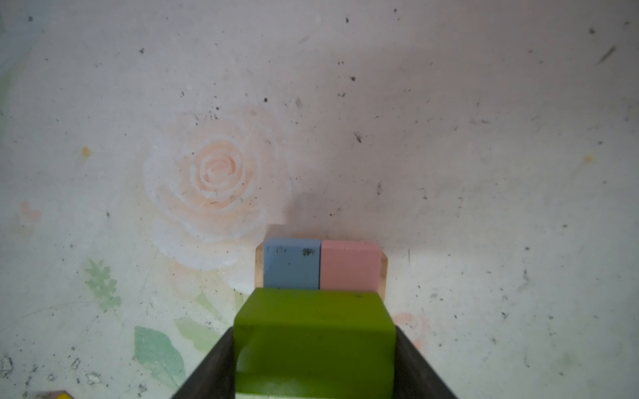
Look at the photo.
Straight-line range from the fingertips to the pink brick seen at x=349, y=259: 3.7 centimetres.
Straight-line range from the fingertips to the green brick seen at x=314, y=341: 1.3 centimetres.
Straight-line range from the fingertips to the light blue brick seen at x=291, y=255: 3.5 centimetres.
